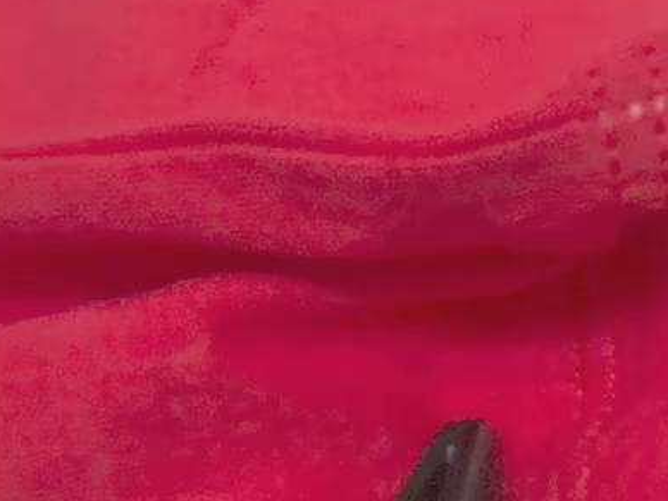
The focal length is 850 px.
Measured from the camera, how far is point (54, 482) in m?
0.109

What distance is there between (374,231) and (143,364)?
0.100 ft

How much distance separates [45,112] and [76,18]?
0.021 meters

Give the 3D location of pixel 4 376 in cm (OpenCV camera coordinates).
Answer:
(-3.6, 1.5, 11.2)

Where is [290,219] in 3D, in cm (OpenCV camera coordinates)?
(-0.4, -0.3, 9.8)

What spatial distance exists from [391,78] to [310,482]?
0.067 m

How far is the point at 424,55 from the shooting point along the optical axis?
5.57 inches

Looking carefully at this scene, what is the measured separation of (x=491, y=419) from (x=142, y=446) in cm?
3.9

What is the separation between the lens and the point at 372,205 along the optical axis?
0.093 metres

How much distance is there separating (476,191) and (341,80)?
6.1 cm

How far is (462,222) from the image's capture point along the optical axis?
3.55 inches

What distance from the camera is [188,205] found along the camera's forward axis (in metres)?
0.103

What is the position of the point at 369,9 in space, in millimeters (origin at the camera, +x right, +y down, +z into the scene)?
(7, -39, 152)

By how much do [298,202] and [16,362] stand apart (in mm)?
40

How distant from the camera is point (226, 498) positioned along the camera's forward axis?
0.104 metres

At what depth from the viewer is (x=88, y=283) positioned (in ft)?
0.393

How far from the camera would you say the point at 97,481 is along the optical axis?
107mm

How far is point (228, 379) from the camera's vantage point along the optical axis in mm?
104
